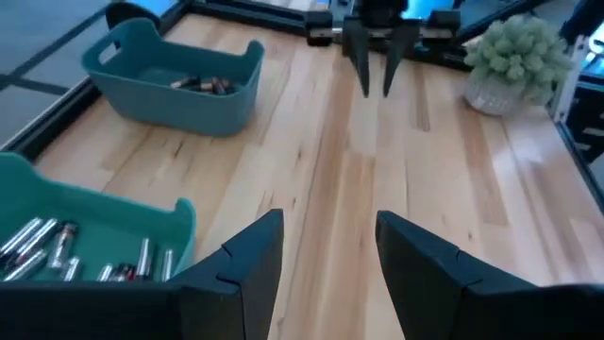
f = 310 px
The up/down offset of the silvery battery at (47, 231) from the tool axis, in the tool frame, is 0.10 metres down.
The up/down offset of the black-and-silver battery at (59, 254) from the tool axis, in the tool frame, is 0.11 metres down.
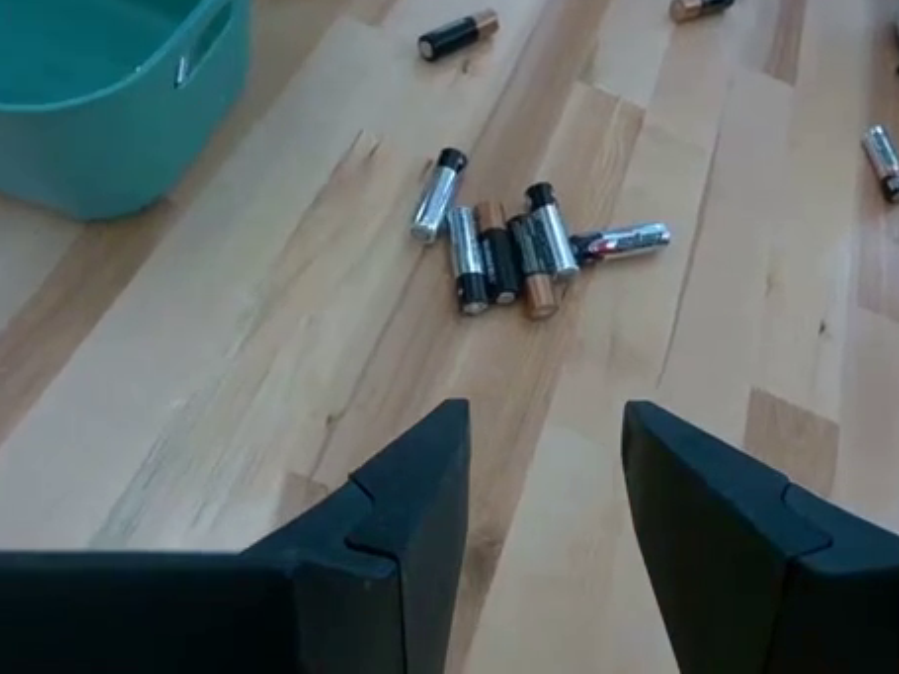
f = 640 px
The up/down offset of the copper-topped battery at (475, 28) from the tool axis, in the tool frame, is 0.09 metres up.
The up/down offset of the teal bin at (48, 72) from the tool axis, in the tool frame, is 0.06 metres up.
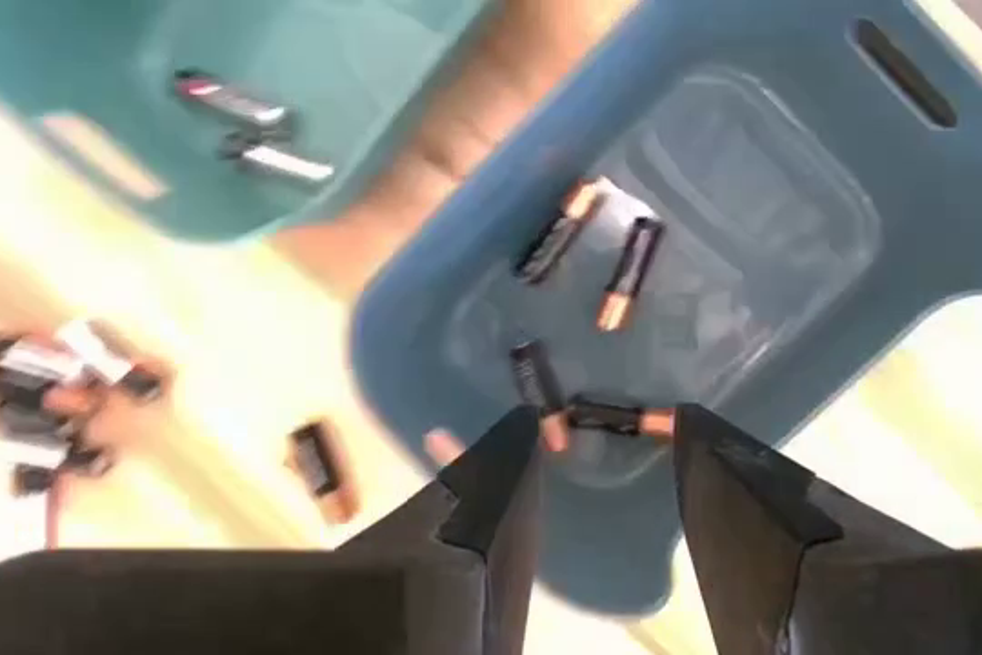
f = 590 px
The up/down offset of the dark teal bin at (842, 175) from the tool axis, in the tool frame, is 0.03 metres up.
